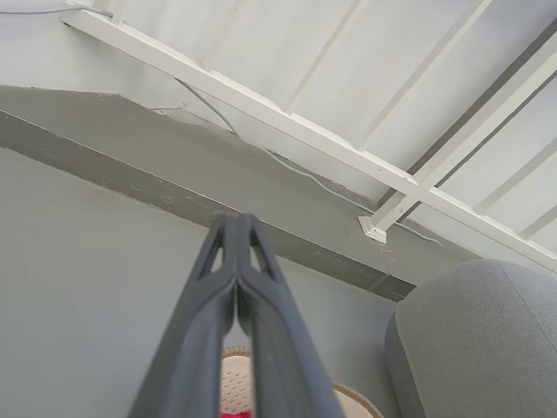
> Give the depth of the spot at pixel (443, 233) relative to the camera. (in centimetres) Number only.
130.4
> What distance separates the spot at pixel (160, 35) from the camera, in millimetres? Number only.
790
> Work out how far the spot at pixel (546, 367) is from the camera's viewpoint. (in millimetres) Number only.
529
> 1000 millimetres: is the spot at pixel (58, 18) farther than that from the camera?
nope
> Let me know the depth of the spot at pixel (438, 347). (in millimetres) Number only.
648
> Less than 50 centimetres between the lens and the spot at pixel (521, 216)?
nope
